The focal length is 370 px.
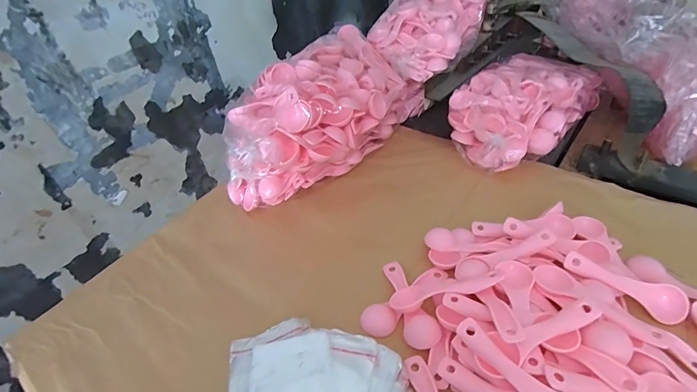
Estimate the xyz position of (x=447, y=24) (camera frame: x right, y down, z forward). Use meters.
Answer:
(0.173, -0.298, 0.649)

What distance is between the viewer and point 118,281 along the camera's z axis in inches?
17.99

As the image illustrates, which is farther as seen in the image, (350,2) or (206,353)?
(350,2)

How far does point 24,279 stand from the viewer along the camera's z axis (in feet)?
2.845

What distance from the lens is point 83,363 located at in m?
0.392

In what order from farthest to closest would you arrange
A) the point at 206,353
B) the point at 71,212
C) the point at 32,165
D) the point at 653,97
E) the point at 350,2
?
the point at 350,2, the point at 71,212, the point at 32,165, the point at 653,97, the point at 206,353

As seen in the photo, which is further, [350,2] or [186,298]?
[350,2]

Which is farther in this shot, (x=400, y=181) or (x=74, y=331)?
(x=400, y=181)

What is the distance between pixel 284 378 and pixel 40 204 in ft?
2.709

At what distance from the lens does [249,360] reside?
0.354m

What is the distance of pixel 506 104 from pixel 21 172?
958mm

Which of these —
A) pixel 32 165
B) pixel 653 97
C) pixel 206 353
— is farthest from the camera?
pixel 32 165

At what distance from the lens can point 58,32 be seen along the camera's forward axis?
31.12 inches

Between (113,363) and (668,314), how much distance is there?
55.3 centimetres

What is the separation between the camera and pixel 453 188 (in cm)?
55.3

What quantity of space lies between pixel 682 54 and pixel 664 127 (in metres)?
0.100

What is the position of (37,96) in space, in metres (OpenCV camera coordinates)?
(-0.658, -0.210, 0.789)

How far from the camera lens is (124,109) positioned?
912 mm

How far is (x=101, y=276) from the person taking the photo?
470mm

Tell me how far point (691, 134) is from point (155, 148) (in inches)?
43.25

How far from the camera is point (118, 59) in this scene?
877mm

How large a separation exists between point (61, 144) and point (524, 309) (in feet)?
3.188

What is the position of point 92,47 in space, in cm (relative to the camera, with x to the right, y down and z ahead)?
(-57.5, -33.3, 83.8)
